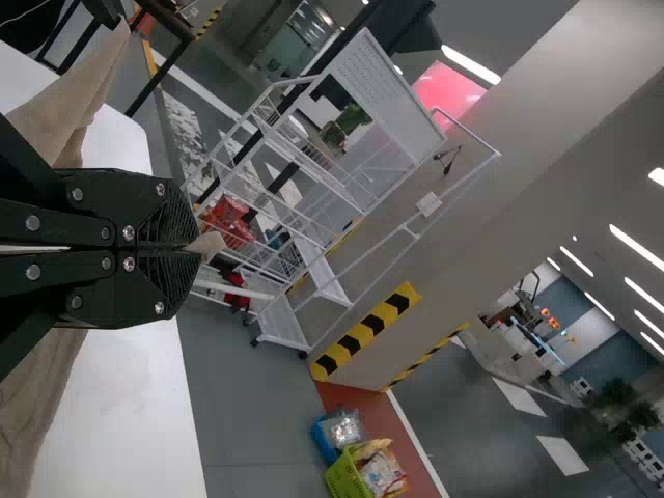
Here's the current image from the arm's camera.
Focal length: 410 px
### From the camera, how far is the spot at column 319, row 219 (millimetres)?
2705

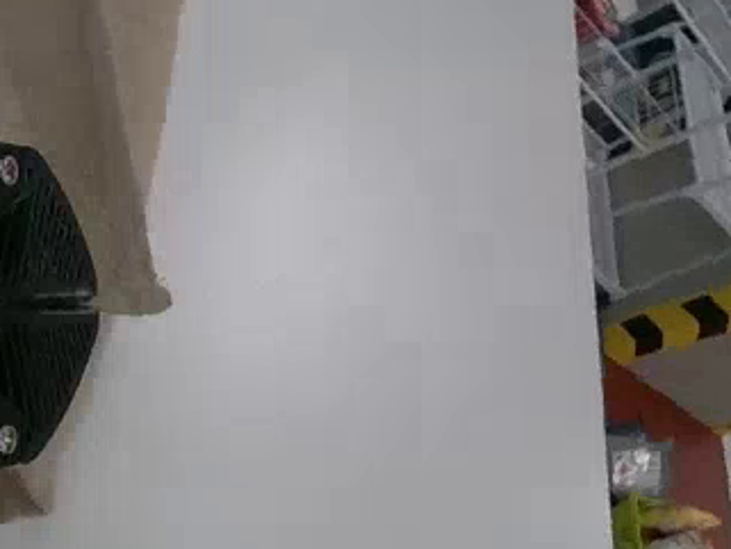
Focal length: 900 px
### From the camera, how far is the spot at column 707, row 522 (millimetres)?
2037

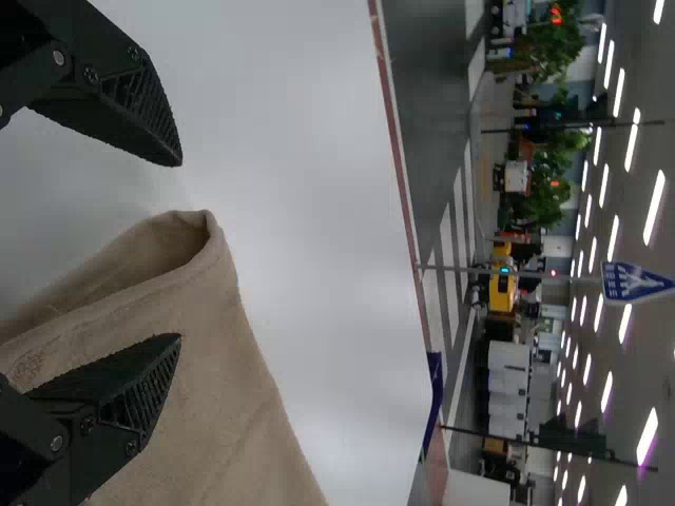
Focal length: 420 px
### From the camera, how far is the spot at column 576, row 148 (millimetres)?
8611

